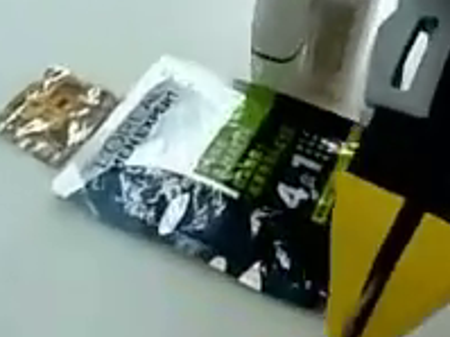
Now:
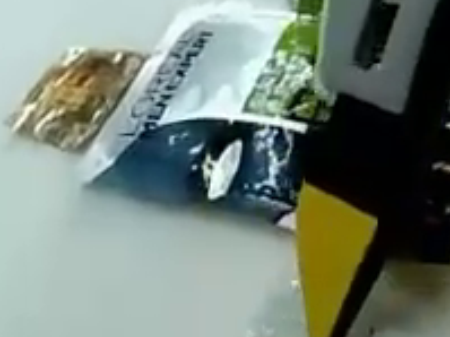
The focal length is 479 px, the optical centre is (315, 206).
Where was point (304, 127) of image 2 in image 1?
[237, 194]
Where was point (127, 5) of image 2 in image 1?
[107, 40]
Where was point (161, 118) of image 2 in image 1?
[129, 159]
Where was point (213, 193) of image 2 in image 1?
[162, 230]
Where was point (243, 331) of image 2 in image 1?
out of view
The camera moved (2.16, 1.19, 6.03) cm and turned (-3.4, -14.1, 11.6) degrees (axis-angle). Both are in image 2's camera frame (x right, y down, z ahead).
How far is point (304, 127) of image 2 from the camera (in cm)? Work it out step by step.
Same point in image 1: (237, 194)
Lens distortion: small
With the camera's turn undone = (237, 194) rotated by (3.4, 14.1, -11.6) degrees = (351, 170)
Shift in x = 351 − 304 = 47 px
Pixels from centre = 351 − 315 = 36 px
Depth = (focal length × move right − pixels from centre × move ahead) / shift = (479 × 2.16 − 36 × 6.03) / 47 = (1034.64 − 217.08) / 47 = 817.56 / 47 = 17.4 cm
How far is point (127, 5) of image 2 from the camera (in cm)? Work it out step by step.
Same point in image 1: (107, 40)
Lens distortion: too large to triangulate
Depth ≈ 24.7 cm
